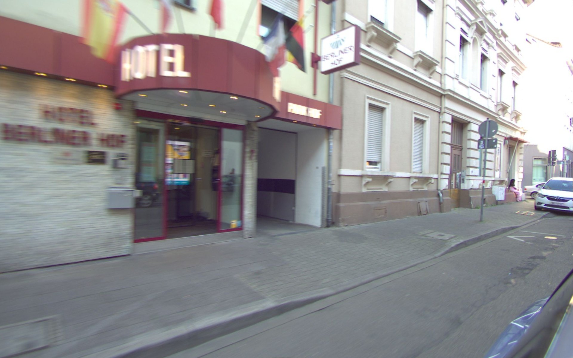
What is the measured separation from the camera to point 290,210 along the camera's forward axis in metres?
8.78

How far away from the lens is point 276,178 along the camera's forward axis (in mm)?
9320

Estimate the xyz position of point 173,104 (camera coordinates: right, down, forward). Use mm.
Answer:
(-1883, -1188, 5124)

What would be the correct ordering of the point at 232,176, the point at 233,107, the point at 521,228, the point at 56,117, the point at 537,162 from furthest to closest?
the point at 537,162 → the point at 521,228 → the point at 232,176 → the point at 233,107 → the point at 56,117

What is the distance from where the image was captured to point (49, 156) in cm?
409

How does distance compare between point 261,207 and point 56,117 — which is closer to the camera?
point 56,117

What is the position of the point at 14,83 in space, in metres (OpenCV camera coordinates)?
(-3.47, -1.15, 3.83)

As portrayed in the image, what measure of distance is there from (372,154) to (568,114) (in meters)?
37.2

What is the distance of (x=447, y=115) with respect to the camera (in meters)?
11.9

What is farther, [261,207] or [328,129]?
[261,207]

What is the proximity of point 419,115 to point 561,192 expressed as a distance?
28.2ft

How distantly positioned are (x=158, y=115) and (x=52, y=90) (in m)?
1.44

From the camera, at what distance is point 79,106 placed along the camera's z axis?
14.0 feet

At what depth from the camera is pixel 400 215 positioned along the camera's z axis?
9.74 metres

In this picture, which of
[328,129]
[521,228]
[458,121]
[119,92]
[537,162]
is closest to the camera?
[119,92]

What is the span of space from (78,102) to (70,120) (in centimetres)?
28

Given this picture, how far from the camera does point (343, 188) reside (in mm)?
8148

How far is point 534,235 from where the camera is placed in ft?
26.2

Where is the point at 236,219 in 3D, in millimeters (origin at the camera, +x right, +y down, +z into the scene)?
(-958, 873, 6094)

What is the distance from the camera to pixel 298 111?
22.1 ft

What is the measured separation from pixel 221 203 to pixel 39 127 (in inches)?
119

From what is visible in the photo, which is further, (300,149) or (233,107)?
(300,149)

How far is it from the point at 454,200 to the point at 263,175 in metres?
9.16
